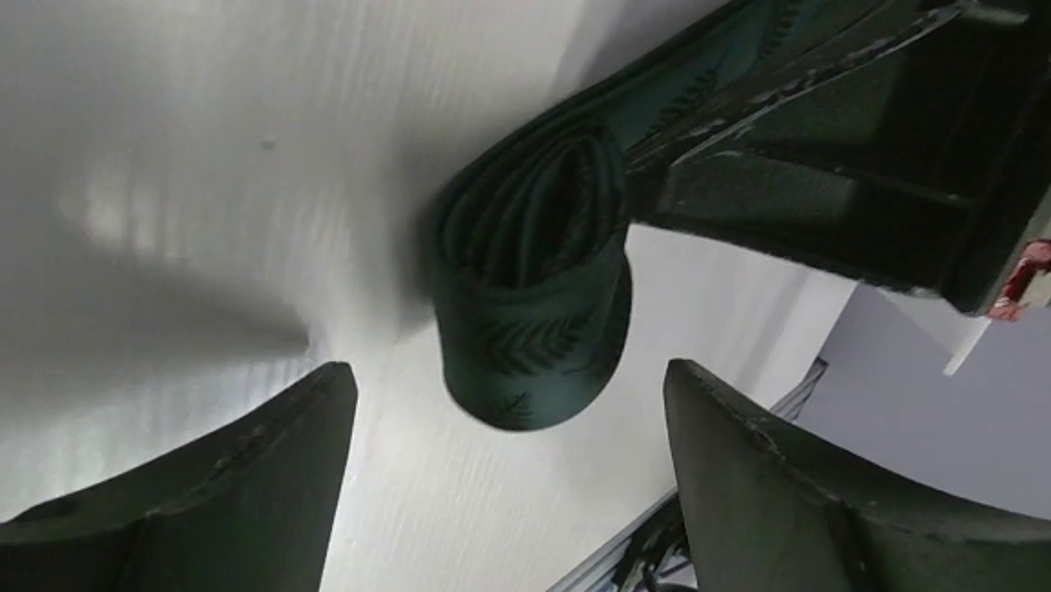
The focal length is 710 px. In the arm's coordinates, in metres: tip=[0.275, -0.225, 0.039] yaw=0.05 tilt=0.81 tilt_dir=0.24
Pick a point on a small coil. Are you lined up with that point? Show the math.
Small coil: at (536, 287)
Spot straight below the gripper: (502, 368)
Offset right in the image ≈ 0.009 m
Offset up in the image ≈ 0.018 m
Image right, in the arm's axes = (cos(yaw), sin(yaw)) = (cos(0.05), sin(0.05)) = (0.999, 0.050)
Image up, in the arm's axes = (-sin(yaw), cos(yaw)) = (-0.050, 0.999)
Move = offset right × image right + offset up × image up = 0.009 × (0.999, 0.050) + 0.018 × (-0.050, 0.999) = (0.008, 0.018) m
Goal = tip + move = (0.275, -0.225) + (0.008, 0.018) = (0.283, -0.207) m
Distance to move = √(0.008² + 0.018²) = 0.01970 m
Lined up (within 0.02 m)? 0.01970 < 0.02, so yes
